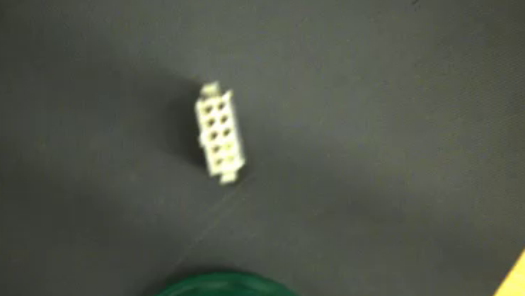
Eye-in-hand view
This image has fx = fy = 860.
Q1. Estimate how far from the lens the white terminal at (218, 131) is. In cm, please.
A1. 26.0 cm or so.

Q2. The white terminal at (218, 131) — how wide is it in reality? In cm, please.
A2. Close to 1.1 cm.

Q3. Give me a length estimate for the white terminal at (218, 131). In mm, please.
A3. I'd say 31 mm.

